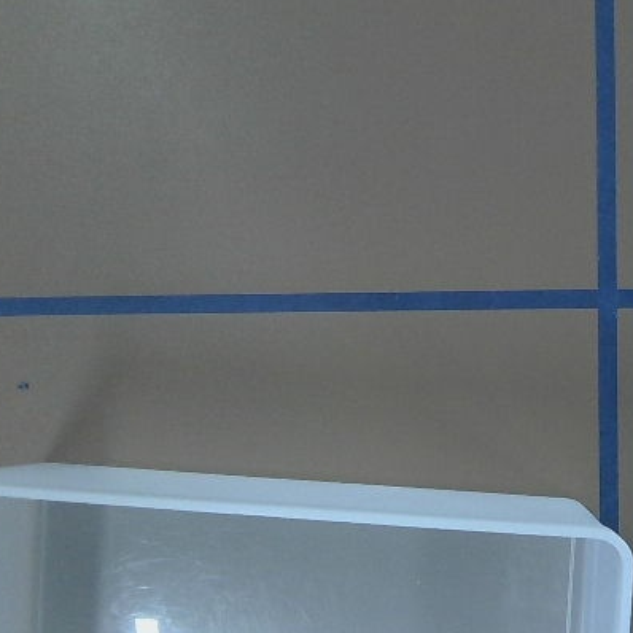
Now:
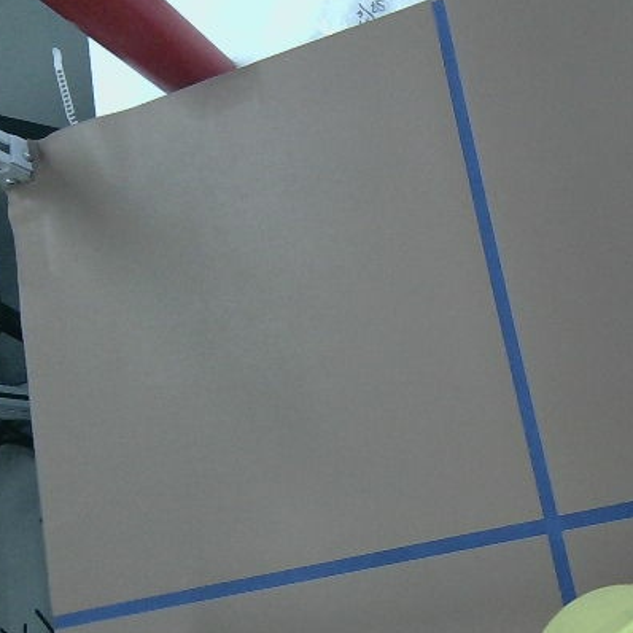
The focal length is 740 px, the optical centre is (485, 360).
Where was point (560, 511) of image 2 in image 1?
[621, 284]
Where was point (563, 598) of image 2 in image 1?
[600, 390]
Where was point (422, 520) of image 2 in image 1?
[438, 263]
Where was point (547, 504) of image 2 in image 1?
[606, 273]
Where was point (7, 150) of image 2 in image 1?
out of view
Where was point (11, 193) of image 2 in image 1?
out of view
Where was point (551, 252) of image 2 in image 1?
out of view
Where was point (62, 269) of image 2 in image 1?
out of view
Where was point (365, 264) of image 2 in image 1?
out of view
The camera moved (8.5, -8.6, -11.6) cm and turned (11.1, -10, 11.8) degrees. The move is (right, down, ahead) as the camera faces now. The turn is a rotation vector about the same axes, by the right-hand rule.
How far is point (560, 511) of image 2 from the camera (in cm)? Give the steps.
In image 1: (621, 284)
Lens distortion: small
With the camera's turn undone = (621, 284) rotated by (-11.1, 10, -11.8) degrees = (754, 386)
Disparity in x = 754 - 560 = 194 px
Pixels from centre = 754 - 485 = 269 px
Depth = (focal length * move right - pixels from centre * move ahead) / disparity = (740 * 8.5 - 269 * (-11.6)) / 194 = (6290 - (-3120.4)) / 194 = 9410.4 / 194 = 48.5 cm
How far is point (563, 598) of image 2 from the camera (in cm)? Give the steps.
In image 1: (600, 390)
Lens distortion: small
With the camera's turn undone = (600, 390) rotated by (-11.1, 10, -11.8) degrees = (761, 500)
Disparity in x = 761 - 563 = 198 px
Pixels from centre = 761 - 485 = 276 px
Depth = (focal length * move right - pixels from centre * move ahead) / disparity = (740 * 8.5 - 276 * (-11.6)) / 198 = (6290 - (-3201.6)) / 198 = 9491.6 / 198 = 47.9 cm
